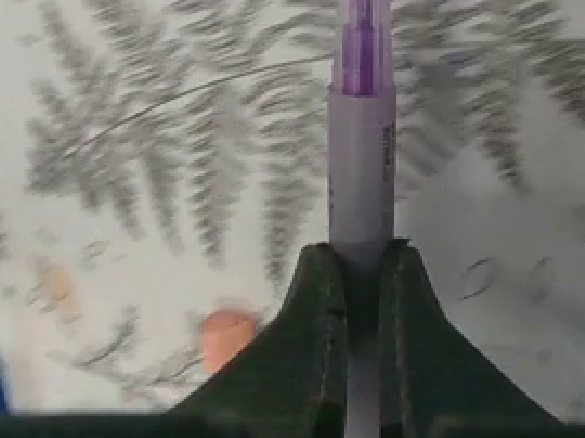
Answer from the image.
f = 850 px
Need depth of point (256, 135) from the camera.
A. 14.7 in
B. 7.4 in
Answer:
B
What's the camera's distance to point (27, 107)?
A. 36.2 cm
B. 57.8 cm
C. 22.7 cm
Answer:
C
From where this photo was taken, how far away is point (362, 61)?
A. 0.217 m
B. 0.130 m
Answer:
B
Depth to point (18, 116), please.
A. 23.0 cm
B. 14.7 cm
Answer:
A
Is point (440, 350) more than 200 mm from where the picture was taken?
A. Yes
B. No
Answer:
B
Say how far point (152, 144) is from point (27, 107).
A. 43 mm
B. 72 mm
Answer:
A
